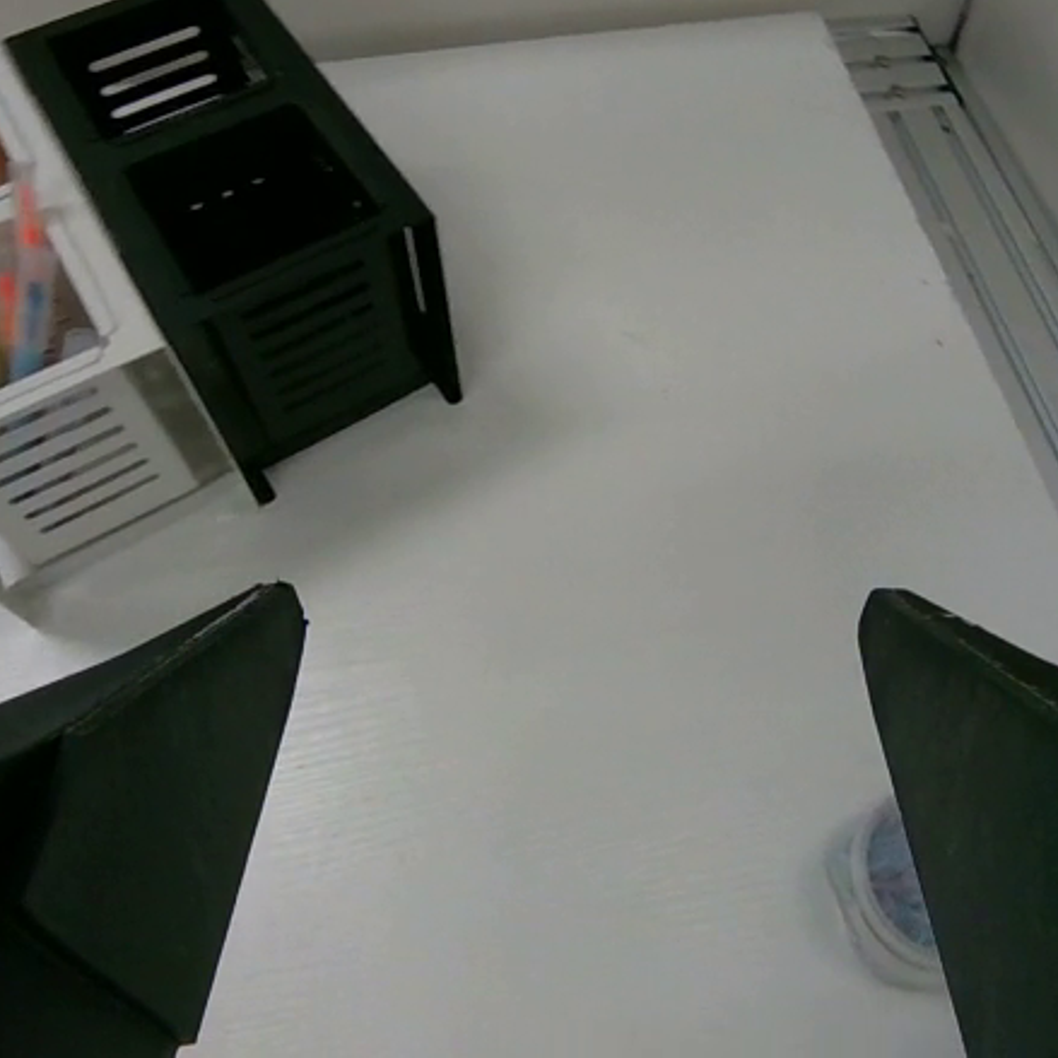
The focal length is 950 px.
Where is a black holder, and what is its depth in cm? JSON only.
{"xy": [271, 232], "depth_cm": 42.8}
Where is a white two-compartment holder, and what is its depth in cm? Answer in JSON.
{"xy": [18, 480], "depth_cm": 34.8}
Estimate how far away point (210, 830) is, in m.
0.117
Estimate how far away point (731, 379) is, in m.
0.478
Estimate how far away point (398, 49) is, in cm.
60.1
